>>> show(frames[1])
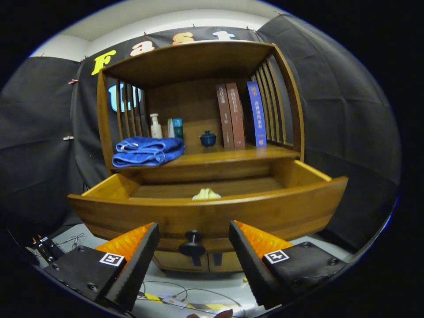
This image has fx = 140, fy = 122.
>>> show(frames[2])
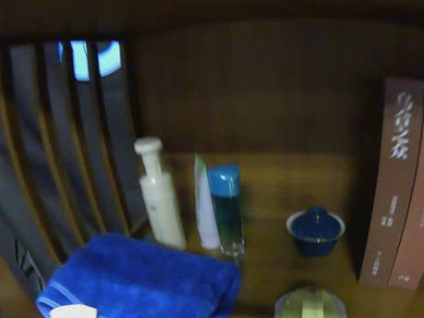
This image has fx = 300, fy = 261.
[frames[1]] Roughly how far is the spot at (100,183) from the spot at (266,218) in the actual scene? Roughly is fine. 14 in
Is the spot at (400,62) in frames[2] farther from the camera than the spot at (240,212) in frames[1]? yes
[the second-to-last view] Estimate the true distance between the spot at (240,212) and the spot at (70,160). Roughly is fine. 58 in
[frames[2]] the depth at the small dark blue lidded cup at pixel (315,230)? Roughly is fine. 14 in
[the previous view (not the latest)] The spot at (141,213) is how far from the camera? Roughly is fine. 6 in
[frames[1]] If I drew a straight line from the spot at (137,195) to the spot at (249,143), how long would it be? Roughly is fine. 18 in
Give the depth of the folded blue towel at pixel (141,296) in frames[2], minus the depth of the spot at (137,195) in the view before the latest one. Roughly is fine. -6 in
